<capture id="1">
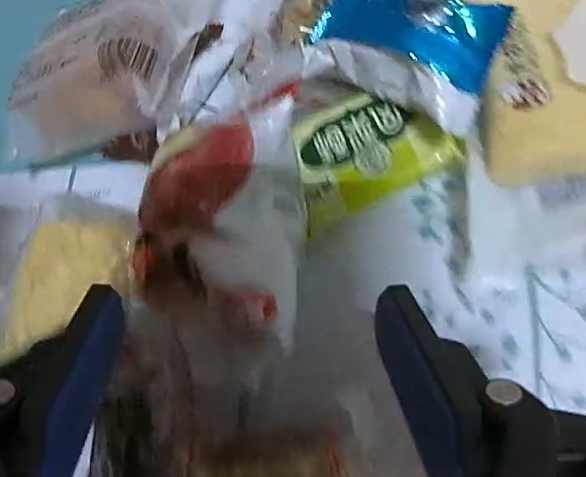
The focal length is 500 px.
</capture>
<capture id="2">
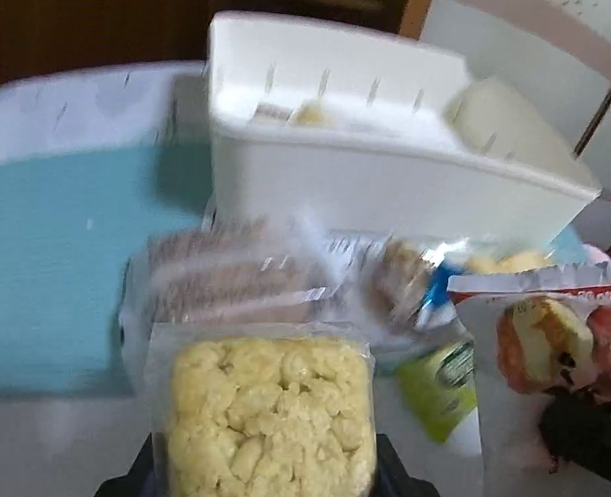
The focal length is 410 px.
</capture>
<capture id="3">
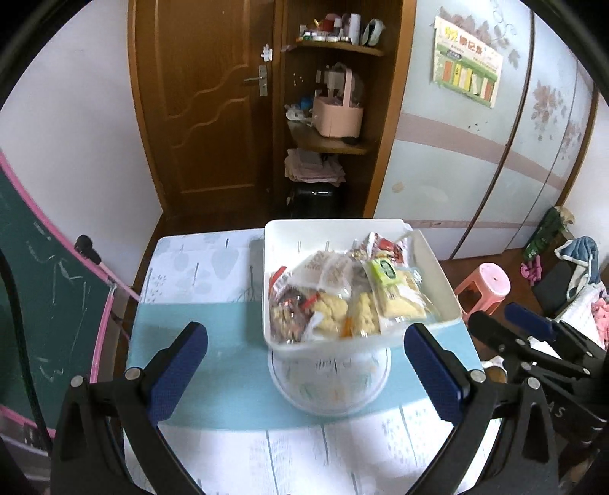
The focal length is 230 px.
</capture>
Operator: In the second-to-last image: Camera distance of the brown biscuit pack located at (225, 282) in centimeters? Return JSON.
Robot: {"value_cm": 17.7}
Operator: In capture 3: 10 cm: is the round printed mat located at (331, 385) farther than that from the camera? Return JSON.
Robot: {"value": true}
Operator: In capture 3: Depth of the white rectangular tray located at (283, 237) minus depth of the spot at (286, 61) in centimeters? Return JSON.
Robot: {"value_cm": -46.2}
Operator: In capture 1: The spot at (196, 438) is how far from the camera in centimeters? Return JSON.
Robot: {"value_cm": 14.3}
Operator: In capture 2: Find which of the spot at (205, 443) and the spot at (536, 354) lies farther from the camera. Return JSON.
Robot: {"value": "spot at (536, 354)"}
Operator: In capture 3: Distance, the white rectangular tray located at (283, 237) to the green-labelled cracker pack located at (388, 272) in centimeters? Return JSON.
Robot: {"value_cm": 21.0}
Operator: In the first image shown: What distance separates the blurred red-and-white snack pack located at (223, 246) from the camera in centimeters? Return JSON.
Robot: {"value_cm": 13.0}
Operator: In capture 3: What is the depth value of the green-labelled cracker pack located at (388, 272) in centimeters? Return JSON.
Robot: {"value_cm": 36.6}
